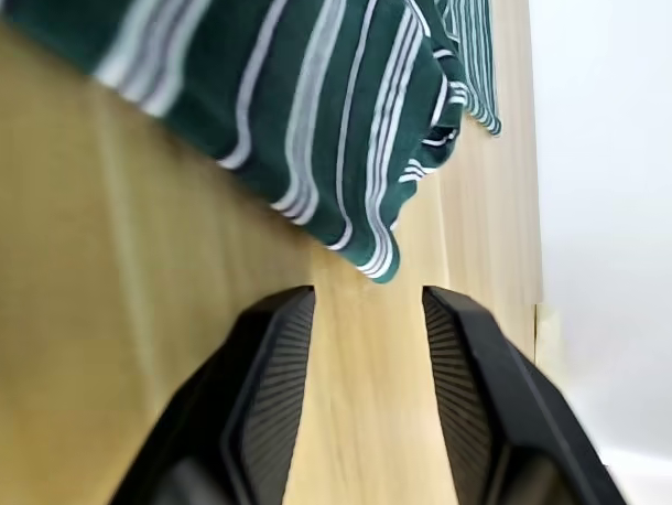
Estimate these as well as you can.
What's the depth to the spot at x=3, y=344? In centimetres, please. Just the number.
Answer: 6.2
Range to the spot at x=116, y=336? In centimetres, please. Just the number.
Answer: 7.4
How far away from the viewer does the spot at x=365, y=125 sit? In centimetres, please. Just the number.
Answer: 13.3
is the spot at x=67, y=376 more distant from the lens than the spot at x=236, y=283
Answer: No
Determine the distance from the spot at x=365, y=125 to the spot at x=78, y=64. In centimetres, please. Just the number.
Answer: 9.0
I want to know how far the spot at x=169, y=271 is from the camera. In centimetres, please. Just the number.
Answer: 8.1
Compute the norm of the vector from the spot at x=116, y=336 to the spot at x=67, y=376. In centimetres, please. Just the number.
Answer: 1.1
